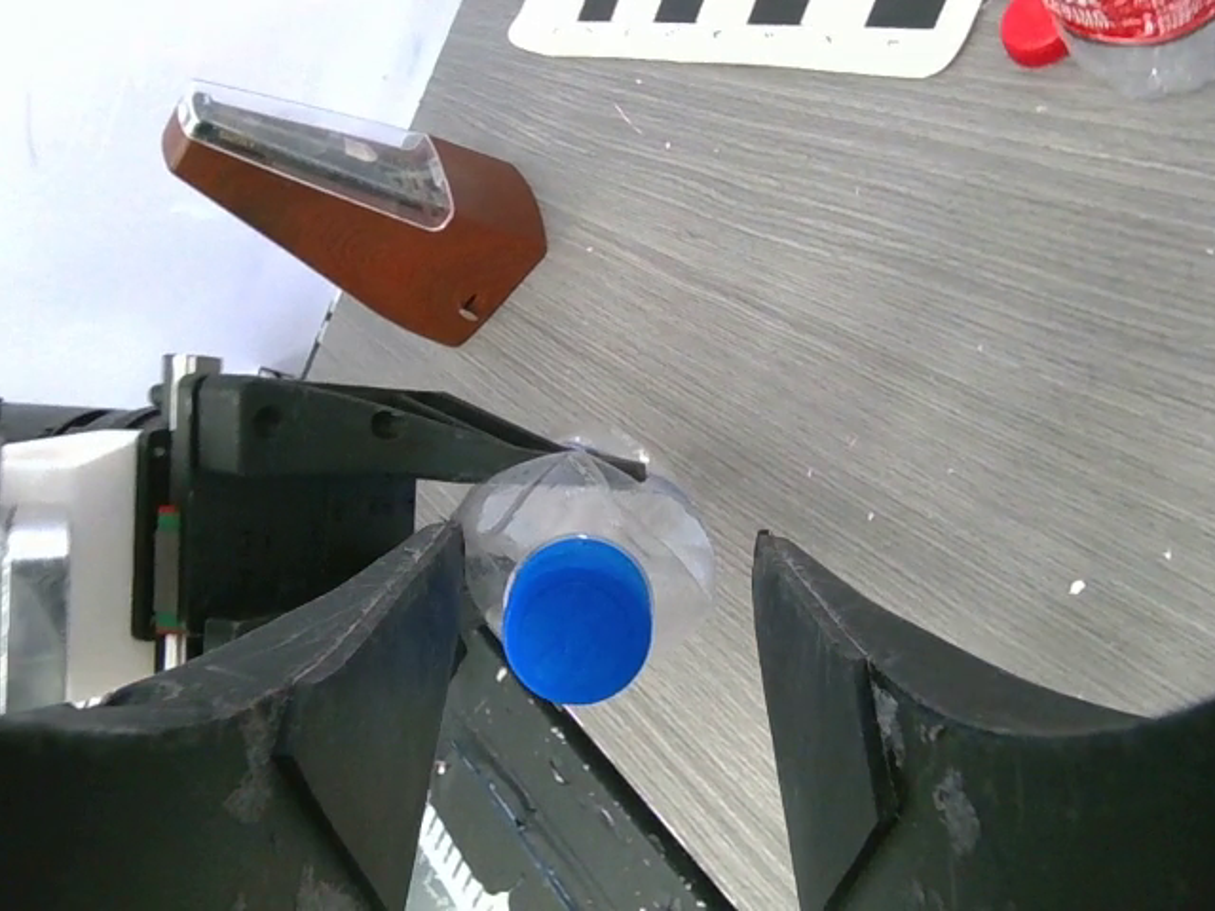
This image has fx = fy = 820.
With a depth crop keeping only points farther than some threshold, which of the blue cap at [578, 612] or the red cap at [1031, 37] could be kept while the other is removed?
The red cap
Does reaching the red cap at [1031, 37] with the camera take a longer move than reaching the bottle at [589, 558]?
Yes
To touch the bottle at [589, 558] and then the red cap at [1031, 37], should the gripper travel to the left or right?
Right
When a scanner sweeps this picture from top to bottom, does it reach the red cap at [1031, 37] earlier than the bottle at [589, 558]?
Yes
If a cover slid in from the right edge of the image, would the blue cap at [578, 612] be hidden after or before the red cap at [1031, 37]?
After
